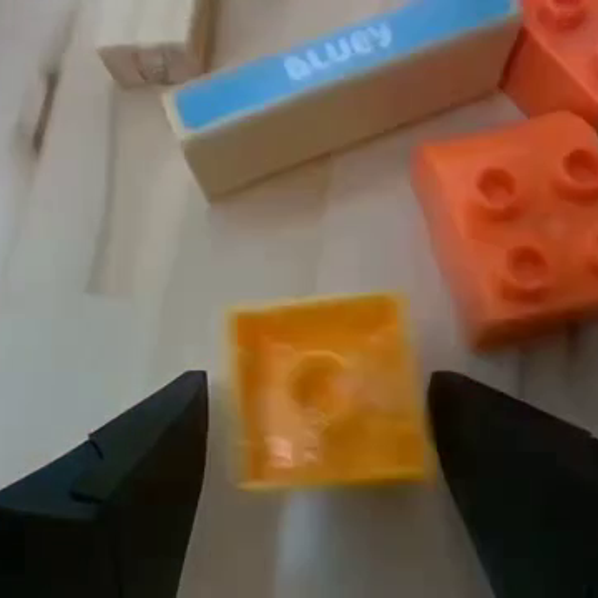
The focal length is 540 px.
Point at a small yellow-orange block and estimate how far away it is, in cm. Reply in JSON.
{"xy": [324, 387], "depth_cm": 9.1}
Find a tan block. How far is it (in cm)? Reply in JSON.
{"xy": [339, 87], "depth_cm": 11.0}
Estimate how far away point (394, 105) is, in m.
0.121
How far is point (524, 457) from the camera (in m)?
0.074
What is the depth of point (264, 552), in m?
0.104
